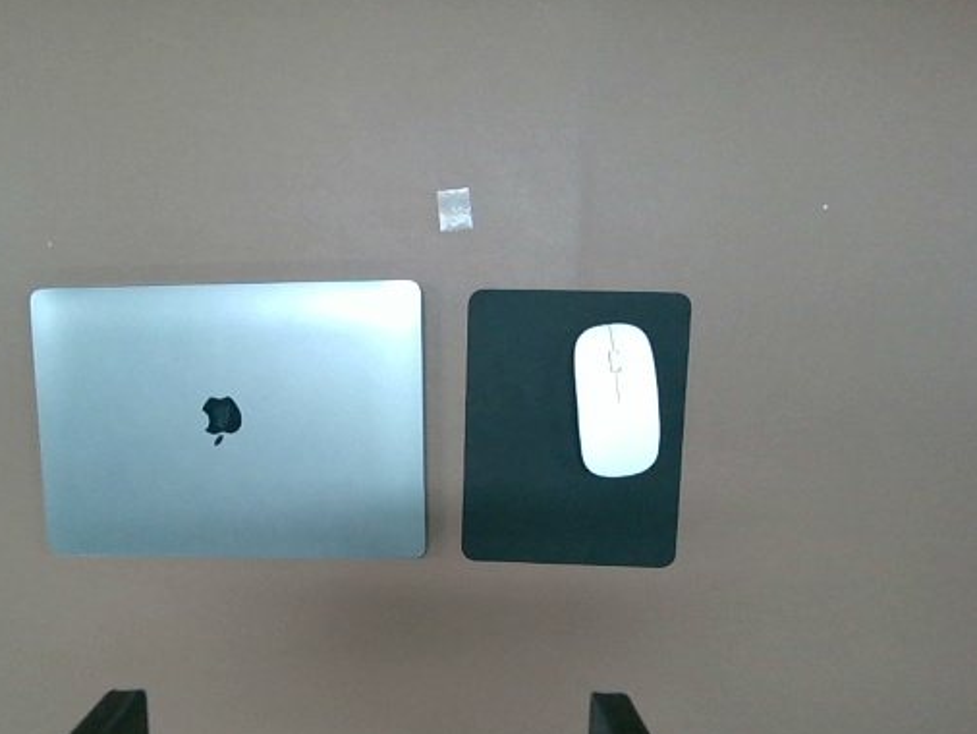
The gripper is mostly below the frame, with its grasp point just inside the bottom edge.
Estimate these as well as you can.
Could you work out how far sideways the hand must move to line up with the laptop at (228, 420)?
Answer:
Left: 13.5 cm
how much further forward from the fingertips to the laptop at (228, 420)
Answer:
41.4 cm
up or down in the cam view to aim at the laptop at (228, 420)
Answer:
Up
